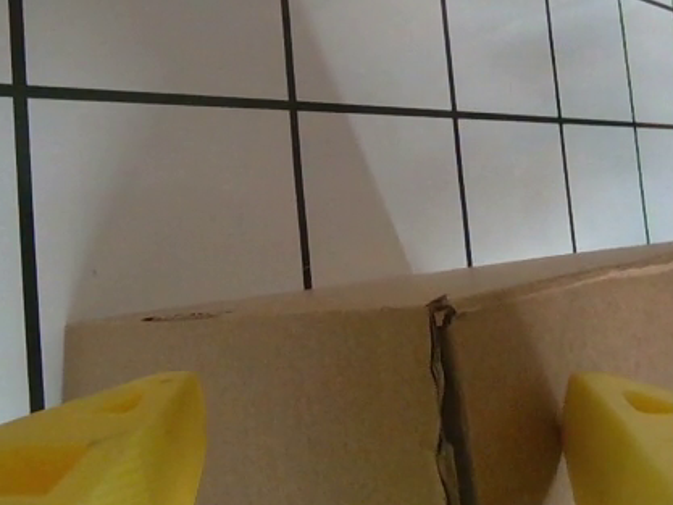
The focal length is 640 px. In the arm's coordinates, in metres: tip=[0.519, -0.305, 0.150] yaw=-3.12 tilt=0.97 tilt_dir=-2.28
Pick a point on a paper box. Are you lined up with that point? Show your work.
Paper box: at (423, 407)
Where the gripper would land if it went straight down: (381, 400)
Error right in the image ≈ -0.003 m
Error up in the image ≈ 0.000 m
Image right, in the arm's axes = (cos(yaw), sin(yaw)) = (cos(-3.12), sin(-3.12)) = (-1.000, -0.022)
Image up, in the arm's axes = (-sin(yaw), cos(yaw)) = (0.022, -1.000)
Move = error right × image right + error up × image up = -0.003 × (-1.000, -0.022) + 0.000 × (0.022, -1.000) = (0.003, 0.000) m
New position = tip + move = (0.519, -0.305) + (0.003, 0.000) = (0.522, -0.305) m
Distance to move = √(0.003² + 0.000²) = 0.003 m
Lined up (within 0.02 m)? 0.003 < 0.02, so yes
